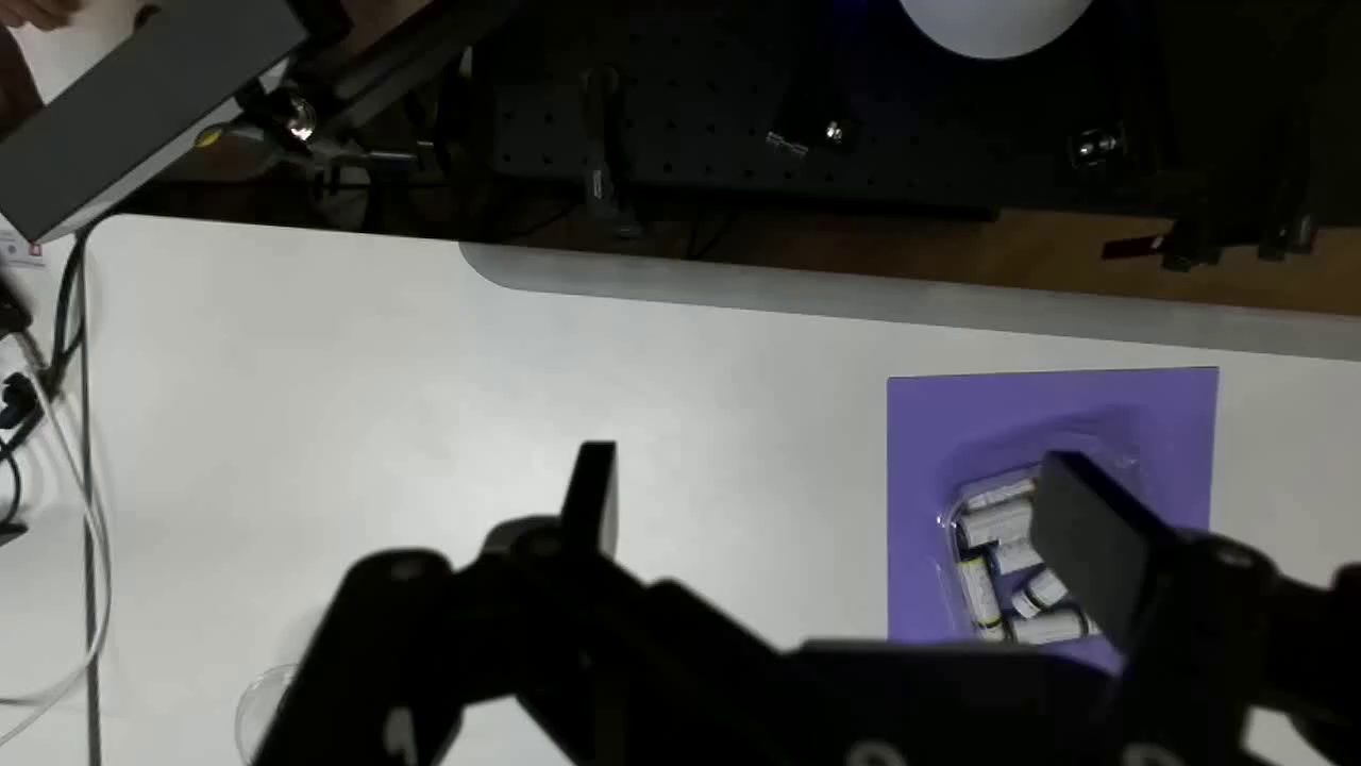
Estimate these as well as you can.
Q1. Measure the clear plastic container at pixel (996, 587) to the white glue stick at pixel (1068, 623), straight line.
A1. Roughly 2.5 in.

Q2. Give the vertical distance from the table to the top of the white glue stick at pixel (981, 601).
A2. Roughly 1.2 in.

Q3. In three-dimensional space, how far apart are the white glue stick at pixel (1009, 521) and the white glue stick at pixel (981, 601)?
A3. Roughly 2.8 in.

